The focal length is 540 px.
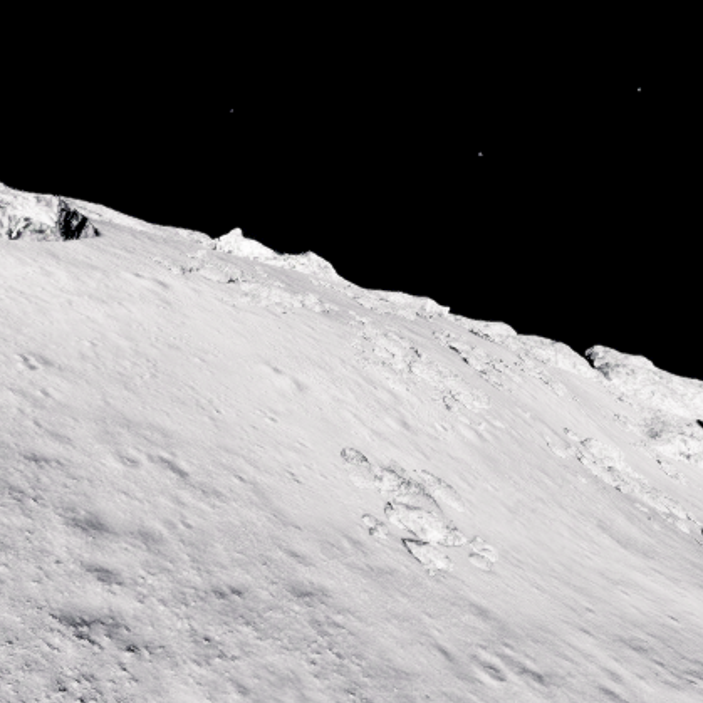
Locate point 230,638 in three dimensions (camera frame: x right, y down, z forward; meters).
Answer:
(-1.87, 4.53, 9.48)

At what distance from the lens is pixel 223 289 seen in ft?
92.8

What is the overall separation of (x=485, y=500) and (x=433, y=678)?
9.79 m

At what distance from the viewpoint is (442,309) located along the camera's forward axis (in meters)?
59.1

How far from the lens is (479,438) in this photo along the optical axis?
24736 millimetres

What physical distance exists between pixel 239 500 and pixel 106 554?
371cm

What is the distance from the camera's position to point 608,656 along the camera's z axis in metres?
13.9

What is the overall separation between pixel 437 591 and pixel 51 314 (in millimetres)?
14744

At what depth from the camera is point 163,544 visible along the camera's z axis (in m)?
10.9

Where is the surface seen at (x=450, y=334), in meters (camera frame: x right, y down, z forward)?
(7.74, -1.40, 40.82)

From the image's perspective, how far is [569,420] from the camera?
1513 inches

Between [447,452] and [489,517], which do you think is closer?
[489,517]

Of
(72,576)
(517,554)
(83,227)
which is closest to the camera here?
(72,576)

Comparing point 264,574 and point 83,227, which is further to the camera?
point 83,227

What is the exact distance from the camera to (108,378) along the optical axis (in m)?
16.2

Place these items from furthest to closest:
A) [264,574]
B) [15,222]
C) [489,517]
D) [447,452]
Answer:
[15,222]
[447,452]
[489,517]
[264,574]

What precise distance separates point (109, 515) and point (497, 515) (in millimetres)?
12900

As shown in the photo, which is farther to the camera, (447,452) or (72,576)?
(447,452)

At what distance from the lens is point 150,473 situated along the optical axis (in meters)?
12.9

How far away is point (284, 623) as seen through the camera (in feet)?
33.9

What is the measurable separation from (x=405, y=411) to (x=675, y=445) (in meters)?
36.7

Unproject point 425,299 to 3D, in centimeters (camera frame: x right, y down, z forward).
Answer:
(803, -566, 5625)

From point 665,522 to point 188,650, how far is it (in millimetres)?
27294
